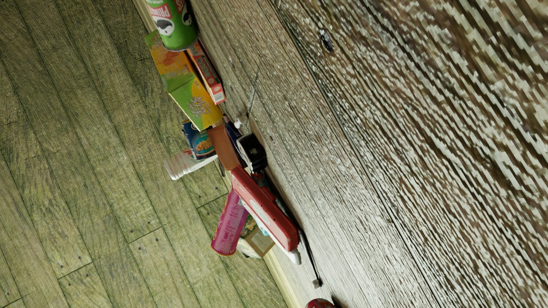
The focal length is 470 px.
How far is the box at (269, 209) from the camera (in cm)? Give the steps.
Edges: (231, 170), (300, 259)
Actual size ≈ 23.0 cm
Size in the image = √((300 − 231)² + (259 − 170)²) = 113 px
Depth = focal length × actual size / size in the image = 470 × 23.0 / 113 = 95.7 cm
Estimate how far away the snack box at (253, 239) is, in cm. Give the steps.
Edges: (246, 218), (274, 244)
Actual size ≈ 10.7 cm
Size in the image = √((274 − 246)² + (244 − 218)²) = 38 px
Depth = focal length × actual size / size in the image = 470 × 10.7 / 38 = 132.3 cm
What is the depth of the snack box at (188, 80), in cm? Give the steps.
Edges: (152, 31), (209, 126)
Actual size ≈ 25.2 cm
Size in the image = √((209 − 152)² + (126 − 31)²) = 111 px
Depth = focal length × actual size / size in the image = 470 × 25.2 / 111 = 106.7 cm
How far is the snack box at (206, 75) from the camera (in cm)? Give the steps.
Edges: (192, 45), (223, 102)
Actual size ≈ 13.4 cm
Size in the image = √((223 − 192)² + (102 − 45)²) = 65 px
Depth = focal length × actual size / size in the image = 470 × 13.4 / 65 = 96.9 cm
